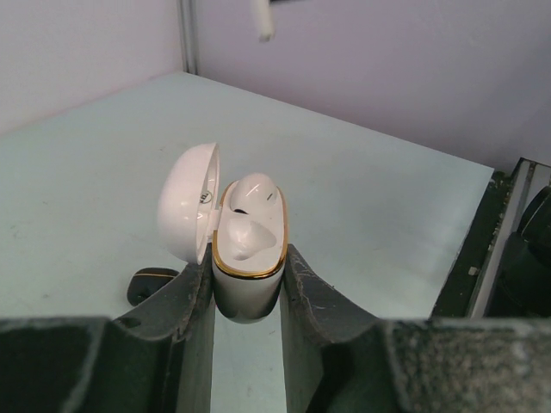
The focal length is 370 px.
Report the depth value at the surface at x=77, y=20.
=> Looks like 0.646 metres.
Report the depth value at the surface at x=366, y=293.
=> Looks like 0.390 metres.
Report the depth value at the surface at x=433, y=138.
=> Looks like 0.674 metres.
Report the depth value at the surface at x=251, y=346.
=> Looks like 0.335 metres.
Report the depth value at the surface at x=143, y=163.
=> Looks like 0.561 metres.
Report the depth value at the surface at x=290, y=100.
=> Looks like 0.800 metres.
